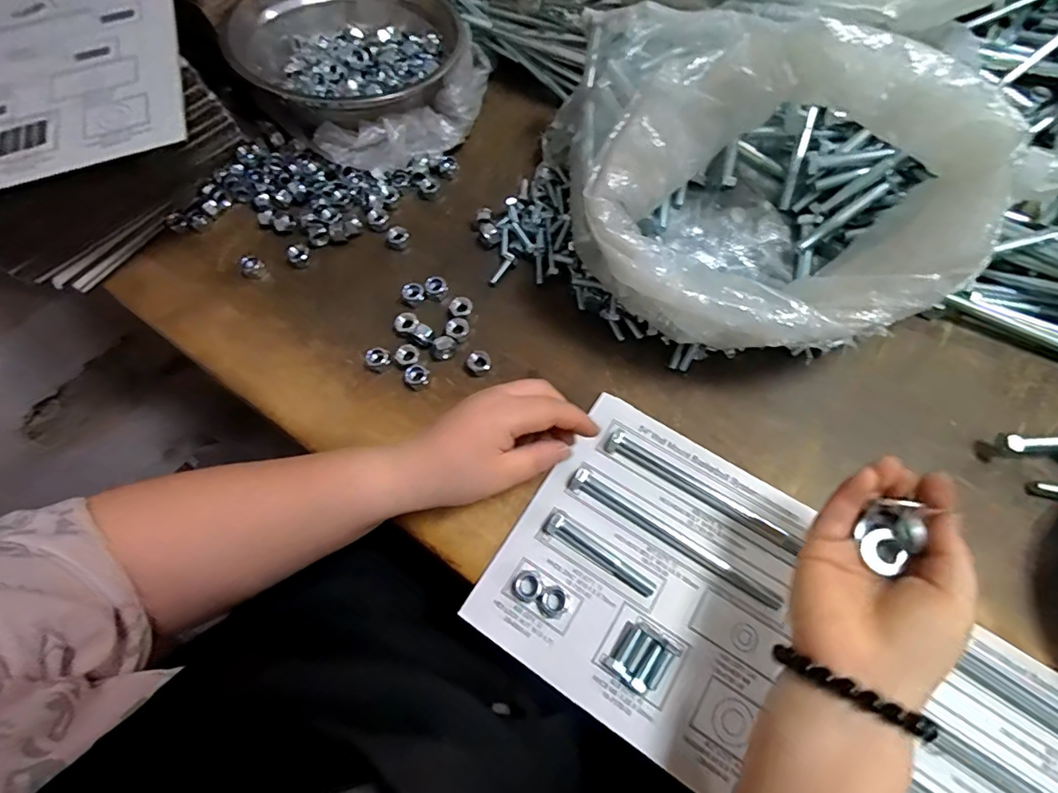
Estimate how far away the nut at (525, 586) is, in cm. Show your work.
Endpoints: (525, 570), (525, 602)
Actual size ≈ 2.2 cm
Apparent size = 602 - 570 = 32 px
Focal length ≈ 520 px
Distance = focal length · actual size / apparent size = 520 · 2.2 / 32 = 35.8 cm
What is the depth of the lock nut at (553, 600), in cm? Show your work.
Endpoints: (535, 602), (567, 602)
Actual size ≈ 2.1 cm
Apparent size = 567 - 535 = 32 px
Distance = focal length · actual size / apparent size = 520 · 2.1 / 32 = 34.1 cm
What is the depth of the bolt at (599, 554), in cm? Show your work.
Endpoints: (547, 519), (656, 588)
Actual size ≈ 8.7 cm
Apparent size = √((656 - 547)² + (588 - 519)²) = 129 px
Distance = focal length · actual size / apparent size = 520 · 8.7 / 129 = 35.1 cm
